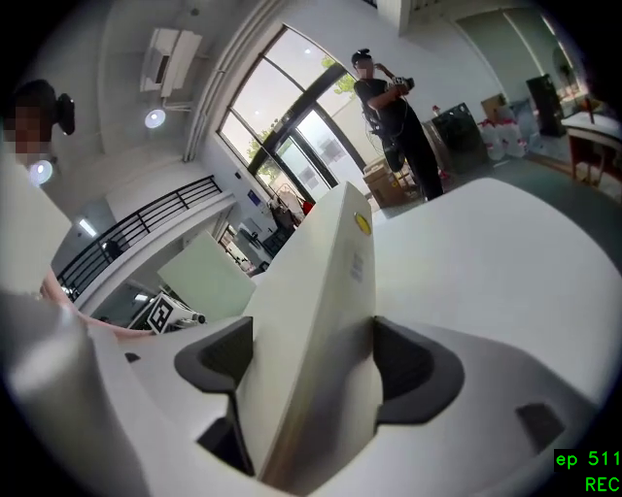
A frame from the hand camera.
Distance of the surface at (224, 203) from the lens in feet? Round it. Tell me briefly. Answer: Roughly 13 ft from the viewpoint.
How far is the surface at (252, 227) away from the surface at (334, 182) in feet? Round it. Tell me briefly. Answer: They're about 10 ft apart.
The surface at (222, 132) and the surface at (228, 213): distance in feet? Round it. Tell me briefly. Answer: About 9 ft.
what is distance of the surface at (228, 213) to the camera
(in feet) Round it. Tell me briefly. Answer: I'd say 16 ft.
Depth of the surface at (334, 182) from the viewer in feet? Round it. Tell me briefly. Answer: Looks like 11 ft.
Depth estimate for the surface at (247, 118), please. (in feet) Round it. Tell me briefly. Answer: Estimated at 10 ft.
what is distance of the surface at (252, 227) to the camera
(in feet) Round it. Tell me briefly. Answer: Depth: 15 ft.
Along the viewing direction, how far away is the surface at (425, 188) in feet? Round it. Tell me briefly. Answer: 4 ft.
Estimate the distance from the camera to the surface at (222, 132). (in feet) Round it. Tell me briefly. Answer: About 11 ft from the camera.
